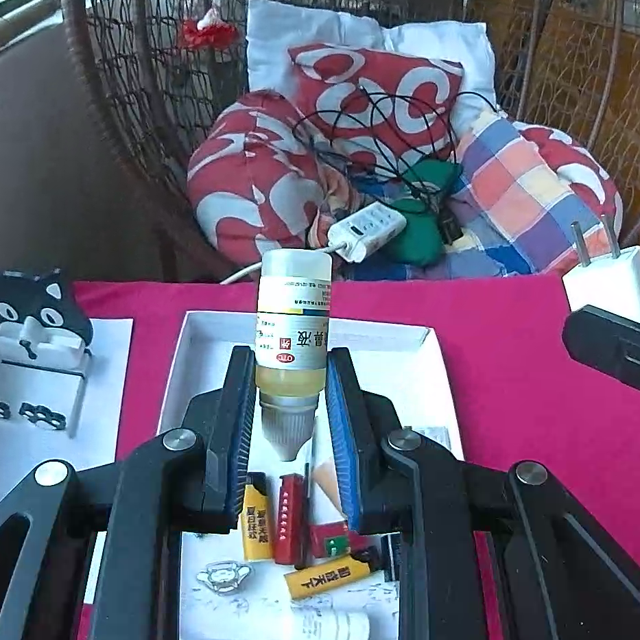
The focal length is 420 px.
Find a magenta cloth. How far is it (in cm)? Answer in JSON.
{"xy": [534, 396], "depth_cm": 40.1}
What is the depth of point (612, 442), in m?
0.348
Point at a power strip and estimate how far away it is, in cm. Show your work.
Pixel: (365, 228)
Endpoints: (352, 213), (378, 248)
Apparent size = √((378 − 352)² + (248 − 213)²) = 44 px
Actual size ≈ 5.7 cm
Distance from the camera = focal length × actual size ÷ apparent size = 420 × 5.7 ÷ 44 = 54.4 cm
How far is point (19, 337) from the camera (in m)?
0.349
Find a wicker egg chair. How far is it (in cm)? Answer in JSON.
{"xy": [431, 11], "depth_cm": 84.5}
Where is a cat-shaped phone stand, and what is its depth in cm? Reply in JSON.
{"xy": [29, 320], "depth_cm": 35.4}
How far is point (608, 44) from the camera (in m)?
0.584
